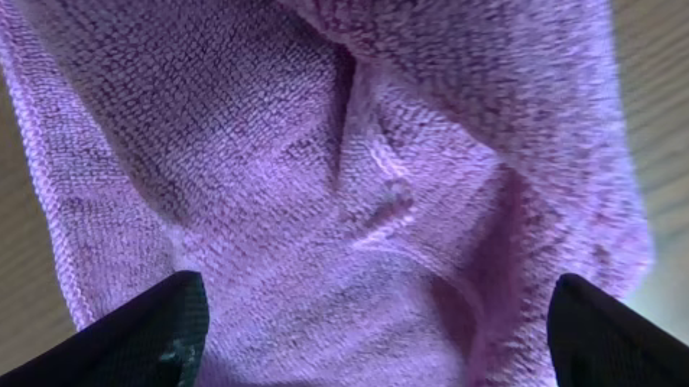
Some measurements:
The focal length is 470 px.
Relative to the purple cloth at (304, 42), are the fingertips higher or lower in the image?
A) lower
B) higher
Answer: A)
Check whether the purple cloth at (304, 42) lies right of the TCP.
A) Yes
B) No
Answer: B)
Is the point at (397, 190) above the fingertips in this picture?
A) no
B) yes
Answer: B)
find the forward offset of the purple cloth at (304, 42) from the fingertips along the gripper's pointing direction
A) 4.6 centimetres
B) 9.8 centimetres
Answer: A)
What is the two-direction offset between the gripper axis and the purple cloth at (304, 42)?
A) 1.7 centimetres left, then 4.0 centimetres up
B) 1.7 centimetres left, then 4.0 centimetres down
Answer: A)
